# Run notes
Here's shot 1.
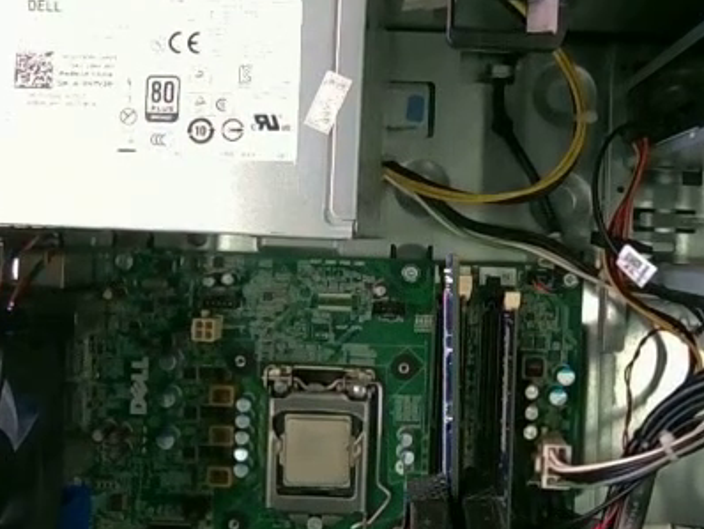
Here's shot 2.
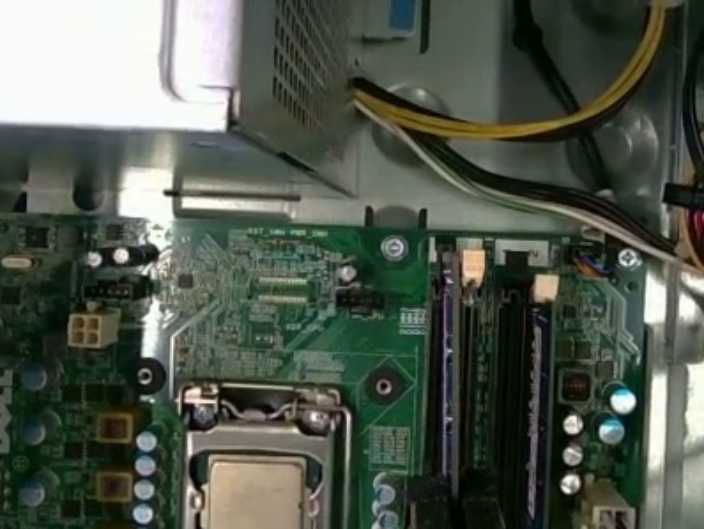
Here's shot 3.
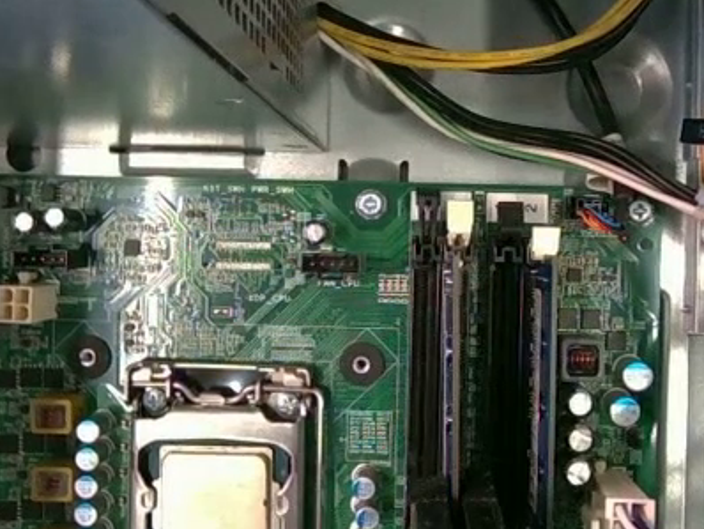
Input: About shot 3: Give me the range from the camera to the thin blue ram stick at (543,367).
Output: 16 centimetres
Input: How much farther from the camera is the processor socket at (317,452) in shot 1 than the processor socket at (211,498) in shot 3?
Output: 13 centimetres
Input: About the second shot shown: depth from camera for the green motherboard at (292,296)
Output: 22 centimetres
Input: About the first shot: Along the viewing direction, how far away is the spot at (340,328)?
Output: 32 centimetres
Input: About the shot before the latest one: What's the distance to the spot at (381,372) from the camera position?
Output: 22 centimetres
